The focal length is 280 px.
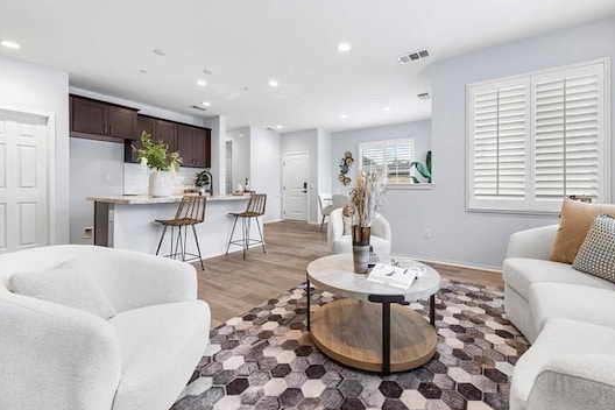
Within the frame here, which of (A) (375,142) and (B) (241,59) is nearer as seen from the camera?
(B) (241,59)

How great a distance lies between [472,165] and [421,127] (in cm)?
396

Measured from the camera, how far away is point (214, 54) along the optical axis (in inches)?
136

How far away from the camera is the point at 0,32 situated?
2974 mm

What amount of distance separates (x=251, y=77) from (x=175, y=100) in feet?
6.79

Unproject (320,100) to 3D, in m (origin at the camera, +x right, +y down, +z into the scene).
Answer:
(0.26, -1.98, 5.29)

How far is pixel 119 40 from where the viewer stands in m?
3.13

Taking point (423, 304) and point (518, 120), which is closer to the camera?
point (423, 304)

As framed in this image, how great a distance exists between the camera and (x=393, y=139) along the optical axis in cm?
734

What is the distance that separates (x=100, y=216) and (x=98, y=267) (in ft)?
8.21

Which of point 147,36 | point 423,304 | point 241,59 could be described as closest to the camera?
point 423,304

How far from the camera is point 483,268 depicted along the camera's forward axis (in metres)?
3.33

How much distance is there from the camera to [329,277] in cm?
174

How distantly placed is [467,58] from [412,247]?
250 centimetres

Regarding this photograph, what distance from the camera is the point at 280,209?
8440 mm

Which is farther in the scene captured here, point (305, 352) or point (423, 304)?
point (423, 304)

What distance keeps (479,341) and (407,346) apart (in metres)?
0.56

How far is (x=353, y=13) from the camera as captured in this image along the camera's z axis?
2.59m

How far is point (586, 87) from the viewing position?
2763 millimetres

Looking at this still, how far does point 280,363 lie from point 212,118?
20.3 ft

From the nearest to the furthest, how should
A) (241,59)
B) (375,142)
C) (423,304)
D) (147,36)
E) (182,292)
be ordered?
1. (182,292)
2. (423,304)
3. (147,36)
4. (241,59)
5. (375,142)

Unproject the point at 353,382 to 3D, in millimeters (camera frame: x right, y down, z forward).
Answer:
(244, 937, 1482)

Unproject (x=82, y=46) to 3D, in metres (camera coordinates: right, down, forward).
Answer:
(-2.58, -1.83, 3.26)
